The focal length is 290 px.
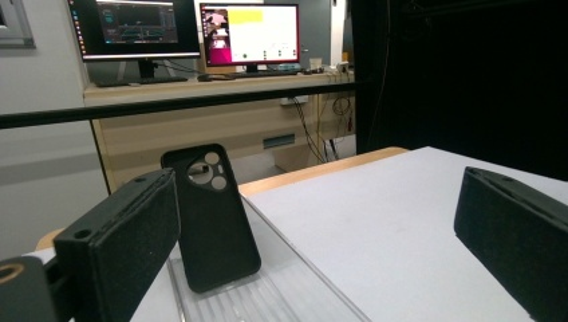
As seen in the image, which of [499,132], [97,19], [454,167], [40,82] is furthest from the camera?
[97,19]

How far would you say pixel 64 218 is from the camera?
126.4 centimetres

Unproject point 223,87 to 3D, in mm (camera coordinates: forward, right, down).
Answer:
(1450, -308, -362)

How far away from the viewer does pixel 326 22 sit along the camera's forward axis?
3614mm

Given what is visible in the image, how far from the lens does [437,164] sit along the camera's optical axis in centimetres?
61.7

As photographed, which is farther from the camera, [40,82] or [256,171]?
[256,171]

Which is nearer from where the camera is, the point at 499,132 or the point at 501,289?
the point at 501,289

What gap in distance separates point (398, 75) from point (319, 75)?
459 mm

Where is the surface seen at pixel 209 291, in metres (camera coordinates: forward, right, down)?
(0.300, -0.078, 0.136)

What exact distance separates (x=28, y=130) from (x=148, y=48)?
0.746m

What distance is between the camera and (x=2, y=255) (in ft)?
3.912

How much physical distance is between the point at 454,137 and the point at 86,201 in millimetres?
1767

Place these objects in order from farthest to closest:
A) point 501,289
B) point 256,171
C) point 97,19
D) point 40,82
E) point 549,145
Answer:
point 256,171
point 97,19
point 40,82
point 549,145
point 501,289

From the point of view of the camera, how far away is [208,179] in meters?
0.361

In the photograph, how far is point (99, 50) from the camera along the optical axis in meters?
1.516

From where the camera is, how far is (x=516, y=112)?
3.656 ft

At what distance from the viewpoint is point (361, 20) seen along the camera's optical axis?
146.3cm

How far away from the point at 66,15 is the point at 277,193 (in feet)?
4.583

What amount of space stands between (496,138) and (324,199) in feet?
3.660

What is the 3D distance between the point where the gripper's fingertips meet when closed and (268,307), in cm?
21.4

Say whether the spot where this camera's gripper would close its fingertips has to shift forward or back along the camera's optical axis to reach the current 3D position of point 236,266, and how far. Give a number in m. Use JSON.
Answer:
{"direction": "forward", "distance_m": 0.198}

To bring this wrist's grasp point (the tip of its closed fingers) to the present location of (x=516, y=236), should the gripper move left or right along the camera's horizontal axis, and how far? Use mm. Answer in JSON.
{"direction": "right", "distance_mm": 46}

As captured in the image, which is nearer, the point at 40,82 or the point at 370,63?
the point at 40,82

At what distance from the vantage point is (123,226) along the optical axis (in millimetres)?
64

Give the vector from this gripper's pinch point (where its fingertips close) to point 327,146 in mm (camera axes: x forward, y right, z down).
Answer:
(1953, 293, -105)

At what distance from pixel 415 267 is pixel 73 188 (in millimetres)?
1413

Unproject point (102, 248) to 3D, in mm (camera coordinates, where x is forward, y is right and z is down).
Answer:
(57, -36, 17)
